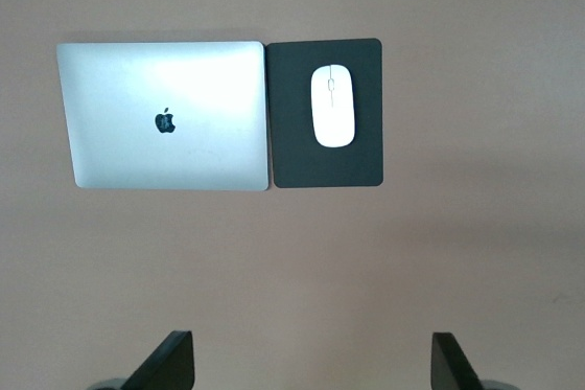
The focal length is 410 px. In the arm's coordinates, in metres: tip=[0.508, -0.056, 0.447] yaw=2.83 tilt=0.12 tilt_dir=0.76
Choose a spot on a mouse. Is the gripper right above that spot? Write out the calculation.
Mouse: at (332, 111)
Spot straight below the gripper: (347, 184)
Gap right in the image ≈ -0.019 m
Gap up in the image ≈ 0.107 m
Image right, in the arm's axes = (cos(yaw), sin(yaw)) = (cos(2.83), sin(2.83)) = (-0.952, 0.307)
Image up, in the arm's axes = (-sin(yaw), cos(yaw)) = (-0.307, -0.952)
Move = gap right × image right + gap up × image up = -0.019 × (-0.952, 0.307) + 0.107 × (-0.307, -0.952) = (-0.015, -0.108) m
Goal = tip + move = (0.508, -0.056) + (-0.015, -0.108) = (0.493, -0.164) m
Distance to move = √((-0.015)² + (-0.108)²) = 0.109 m
Lined up (within 0.02 m)? 0.109 ≥ 0.02, so no
